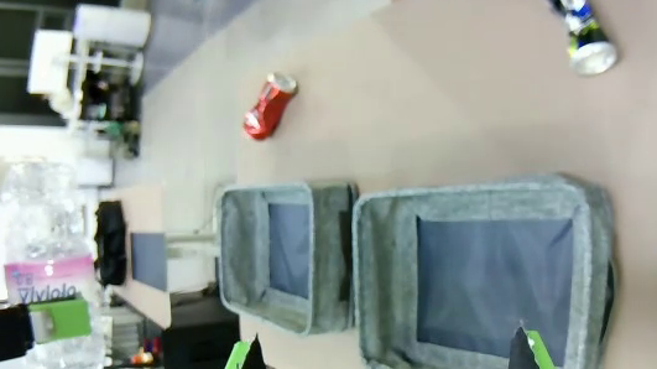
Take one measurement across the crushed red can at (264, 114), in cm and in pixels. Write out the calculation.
Real span ~ 13.0 cm
Edge pixels: (251, 137), (288, 75)
Span in pixels = sqrt((288 - 251)**2 + (137 - 75)**2) = 72 px
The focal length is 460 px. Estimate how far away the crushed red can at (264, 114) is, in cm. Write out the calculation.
Depth = focal length * real span / span in pixels = 460 * 13.0 / 72 = 83.1 cm
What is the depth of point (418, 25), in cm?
56.2
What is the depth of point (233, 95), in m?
2.964
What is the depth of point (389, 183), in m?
0.613
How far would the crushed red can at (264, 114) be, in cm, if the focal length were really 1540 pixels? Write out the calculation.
Depth = focal length * real span / span in pixels = 1540 * 13.0 / 72 = 278.1 cm
